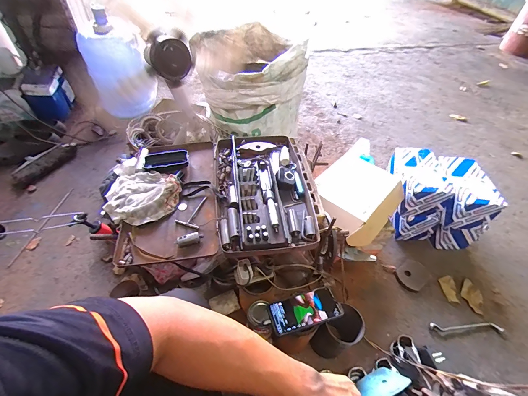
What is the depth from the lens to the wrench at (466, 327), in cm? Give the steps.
Edges: (429, 326), (503, 328)
Actual size parallel to the image plane ~ 22.4 cm
Size in pixels = sqrt((503 - 429)**2 + (328 - 326)**2) = 74 px
Focal length ~ 280 px
Distance from the camera = focal length * actual size / size in pixels = 280 * 22.4 / 74 = 84.8 cm
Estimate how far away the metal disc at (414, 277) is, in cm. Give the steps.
Edges: (400, 264), (424, 286)
Actual size parallel to the image plane ~ 11.1 cm
Size in pixels = sqrt((424 - 400)**2 + (286 - 264)**2) = 33 px
Distance from the camera = focal length * actual size / size in pixels = 280 * 11.1 / 33 = 94.2 cm
